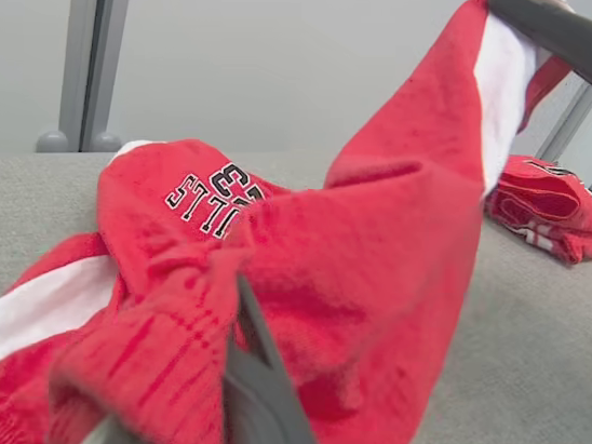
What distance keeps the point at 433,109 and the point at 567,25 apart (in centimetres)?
8.2

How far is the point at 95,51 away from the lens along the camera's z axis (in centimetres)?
63.2

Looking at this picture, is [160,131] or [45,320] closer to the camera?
[45,320]

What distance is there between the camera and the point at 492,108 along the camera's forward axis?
21.4cm

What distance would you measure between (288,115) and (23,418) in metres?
0.717

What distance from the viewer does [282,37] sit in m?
0.739

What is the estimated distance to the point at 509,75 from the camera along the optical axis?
23.5 cm

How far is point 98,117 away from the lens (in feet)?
2.140

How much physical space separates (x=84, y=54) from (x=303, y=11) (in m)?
0.301

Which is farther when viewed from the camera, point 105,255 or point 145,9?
point 145,9

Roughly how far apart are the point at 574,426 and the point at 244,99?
1.958ft

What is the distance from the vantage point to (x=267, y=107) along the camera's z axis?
79.8cm

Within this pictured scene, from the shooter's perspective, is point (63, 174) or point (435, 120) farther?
point (63, 174)

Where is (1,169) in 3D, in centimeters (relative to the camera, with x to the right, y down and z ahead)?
(-18.9, -3.5, 32.1)

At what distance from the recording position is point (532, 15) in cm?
24.8

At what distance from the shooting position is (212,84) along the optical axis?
721mm

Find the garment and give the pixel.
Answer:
(350, 246)

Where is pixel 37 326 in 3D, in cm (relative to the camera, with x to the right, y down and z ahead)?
(-9.5, 3.9, 18.2)
